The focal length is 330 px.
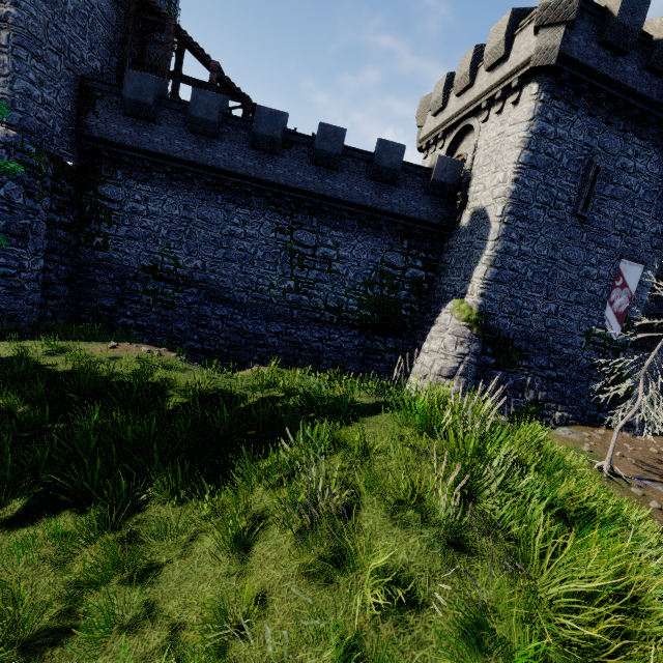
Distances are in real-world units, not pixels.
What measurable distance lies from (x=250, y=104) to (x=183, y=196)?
19.8 ft

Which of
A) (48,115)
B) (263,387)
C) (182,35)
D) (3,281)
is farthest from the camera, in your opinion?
(182,35)

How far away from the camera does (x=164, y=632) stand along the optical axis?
3973 millimetres

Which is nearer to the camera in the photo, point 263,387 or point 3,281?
point 263,387

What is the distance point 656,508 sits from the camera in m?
10.6

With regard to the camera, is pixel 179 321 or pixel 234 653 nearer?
pixel 234 653

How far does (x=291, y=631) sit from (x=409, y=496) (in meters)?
2.14

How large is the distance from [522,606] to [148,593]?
4.59m

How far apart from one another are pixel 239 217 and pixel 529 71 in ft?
46.7

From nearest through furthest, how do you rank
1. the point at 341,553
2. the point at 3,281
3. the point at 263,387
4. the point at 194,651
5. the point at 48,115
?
the point at 194,651 < the point at 341,553 < the point at 263,387 < the point at 3,281 < the point at 48,115

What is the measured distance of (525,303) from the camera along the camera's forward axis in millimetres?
15344

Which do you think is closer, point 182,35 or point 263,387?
point 263,387

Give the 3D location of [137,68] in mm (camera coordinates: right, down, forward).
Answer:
(-10730, -14507, 18312)

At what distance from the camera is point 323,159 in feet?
53.2

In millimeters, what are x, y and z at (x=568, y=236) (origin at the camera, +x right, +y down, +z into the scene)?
(10823, -4334, 15156)

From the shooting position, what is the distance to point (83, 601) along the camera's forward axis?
436cm

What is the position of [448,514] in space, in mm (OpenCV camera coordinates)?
(1511, 2370, 4297)

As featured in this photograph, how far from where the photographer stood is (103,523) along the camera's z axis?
16.7ft

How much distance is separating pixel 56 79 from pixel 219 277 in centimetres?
1051

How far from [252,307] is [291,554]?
48.4ft

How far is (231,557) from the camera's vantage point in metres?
4.66

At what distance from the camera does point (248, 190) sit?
658 inches

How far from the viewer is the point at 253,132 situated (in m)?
15.7
